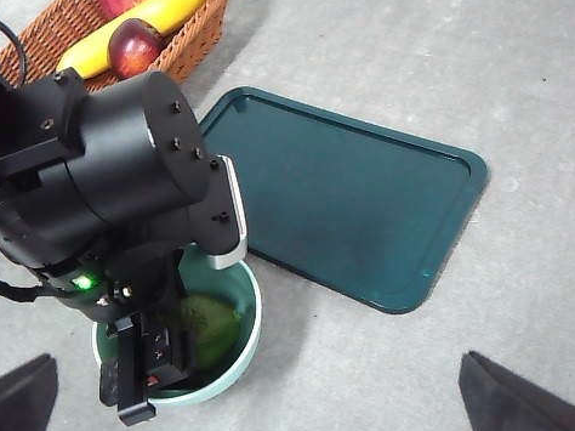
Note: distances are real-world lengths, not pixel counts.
Q1. Report the point-to-point distance between pixel <144, 132> and pixel <462, 20>.
A1. 0.455 m

Q2. What's the camera's distance to pixel <144, 132>?
A2. 0.223 m

Q3. Pixel <174, 400> from pixel <40, 108>, distance?
A3. 0.191 m

Q4. Depth to pixel <405, 421>, please.
A4. 0.360 m

Q5. Tell me the distance from the camera to pixel <40, 108>.
A5. 0.225 m

Q6. Range to pixel <462, 20>?
A6. 0.576 m

